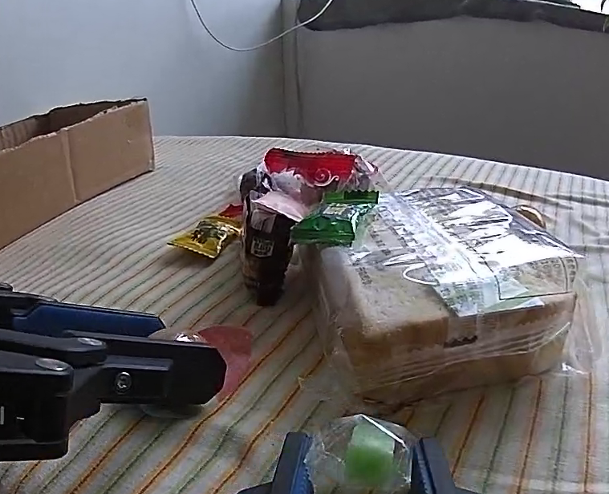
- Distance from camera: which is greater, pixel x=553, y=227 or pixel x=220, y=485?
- pixel x=553, y=227
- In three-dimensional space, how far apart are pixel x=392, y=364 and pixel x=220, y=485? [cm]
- 5.7 centimetres
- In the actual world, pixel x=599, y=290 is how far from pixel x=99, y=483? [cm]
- 21.6 centimetres
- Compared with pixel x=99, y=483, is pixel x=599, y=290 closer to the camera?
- no
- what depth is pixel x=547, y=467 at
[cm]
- 11.2 centimetres
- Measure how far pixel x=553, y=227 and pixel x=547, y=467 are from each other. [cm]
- 19.0 centimetres
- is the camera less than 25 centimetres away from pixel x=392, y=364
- yes
